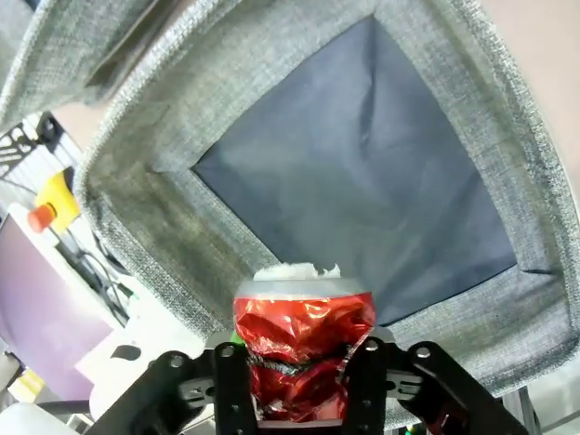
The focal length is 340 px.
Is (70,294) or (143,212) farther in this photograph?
(70,294)

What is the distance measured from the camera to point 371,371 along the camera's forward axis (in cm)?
9.1

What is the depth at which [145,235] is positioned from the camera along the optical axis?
201 millimetres

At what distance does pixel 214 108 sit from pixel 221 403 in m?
0.17

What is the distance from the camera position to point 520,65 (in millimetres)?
152

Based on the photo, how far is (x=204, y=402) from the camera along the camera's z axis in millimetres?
94

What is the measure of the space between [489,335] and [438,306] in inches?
1.92

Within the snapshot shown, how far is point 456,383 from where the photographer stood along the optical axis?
3.24 inches

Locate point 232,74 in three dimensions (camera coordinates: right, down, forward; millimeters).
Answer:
(-34, -86, 189)

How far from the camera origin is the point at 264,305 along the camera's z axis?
0.330 feet

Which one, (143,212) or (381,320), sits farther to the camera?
(381,320)

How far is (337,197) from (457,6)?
0.15 metres

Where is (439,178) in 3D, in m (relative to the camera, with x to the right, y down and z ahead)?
(0.093, -0.024, 0.196)

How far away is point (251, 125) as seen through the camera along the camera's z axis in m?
0.21

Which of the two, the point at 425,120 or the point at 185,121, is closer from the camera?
the point at 425,120

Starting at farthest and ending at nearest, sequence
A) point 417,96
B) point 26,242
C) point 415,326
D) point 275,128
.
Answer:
point 26,242 → point 415,326 → point 275,128 → point 417,96

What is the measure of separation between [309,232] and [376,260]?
2.12 inches

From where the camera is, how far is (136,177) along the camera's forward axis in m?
0.22

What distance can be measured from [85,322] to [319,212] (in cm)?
56.7

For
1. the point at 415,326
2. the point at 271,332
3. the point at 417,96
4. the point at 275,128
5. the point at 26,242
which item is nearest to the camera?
the point at 271,332

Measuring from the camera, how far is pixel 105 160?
0.572 ft

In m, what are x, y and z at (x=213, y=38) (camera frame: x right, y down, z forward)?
(-0.040, -0.094, 0.158)

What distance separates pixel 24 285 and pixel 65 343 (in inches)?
5.93
